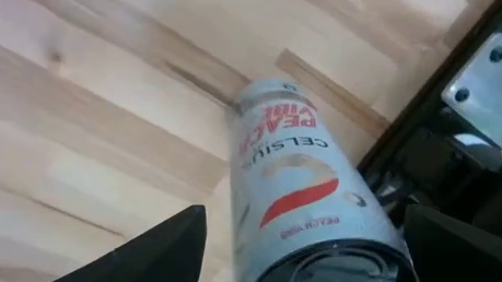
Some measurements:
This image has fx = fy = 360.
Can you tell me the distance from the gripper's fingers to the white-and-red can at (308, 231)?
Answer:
approx 0.9 centimeters
